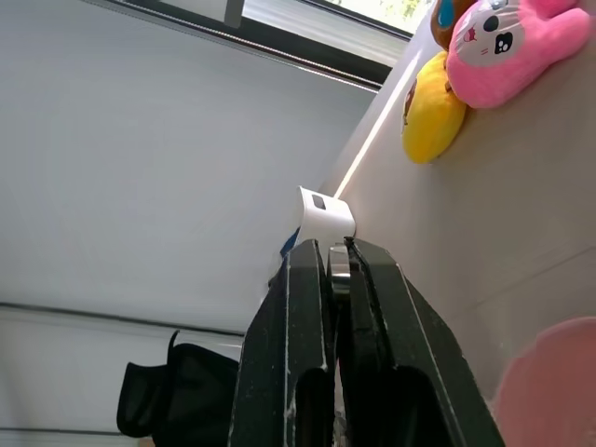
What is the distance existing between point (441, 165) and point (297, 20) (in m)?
0.576

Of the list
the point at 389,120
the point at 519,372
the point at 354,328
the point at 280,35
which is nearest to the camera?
the point at 354,328

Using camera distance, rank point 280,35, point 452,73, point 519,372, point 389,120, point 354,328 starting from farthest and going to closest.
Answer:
point 280,35 → point 389,120 → point 452,73 → point 519,372 → point 354,328

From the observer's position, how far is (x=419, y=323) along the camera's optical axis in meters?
0.063

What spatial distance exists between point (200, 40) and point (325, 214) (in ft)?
1.708

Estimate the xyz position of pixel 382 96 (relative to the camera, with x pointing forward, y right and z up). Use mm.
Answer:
(585, 142, 203)

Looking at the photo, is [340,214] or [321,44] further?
[321,44]

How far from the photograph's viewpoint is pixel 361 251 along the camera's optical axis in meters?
0.082

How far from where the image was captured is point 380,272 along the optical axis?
0.074m

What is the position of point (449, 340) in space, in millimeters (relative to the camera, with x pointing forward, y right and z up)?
(62, 27, -20)

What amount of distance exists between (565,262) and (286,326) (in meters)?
0.244

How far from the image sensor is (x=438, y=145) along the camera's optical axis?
37.3 centimetres

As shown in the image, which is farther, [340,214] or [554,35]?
[340,214]

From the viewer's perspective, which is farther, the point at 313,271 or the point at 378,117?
the point at 378,117

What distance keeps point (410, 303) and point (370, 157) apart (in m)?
0.533

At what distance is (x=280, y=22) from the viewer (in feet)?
2.522

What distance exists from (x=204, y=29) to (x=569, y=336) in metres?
0.800

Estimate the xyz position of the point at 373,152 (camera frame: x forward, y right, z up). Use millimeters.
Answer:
(571, 125, 111)

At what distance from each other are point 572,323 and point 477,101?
19.6 centimetres

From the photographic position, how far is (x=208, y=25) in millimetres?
752

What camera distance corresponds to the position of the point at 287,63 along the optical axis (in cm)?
81.7

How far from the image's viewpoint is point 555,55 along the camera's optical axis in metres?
0.259

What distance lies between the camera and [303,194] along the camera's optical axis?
59.0 cm
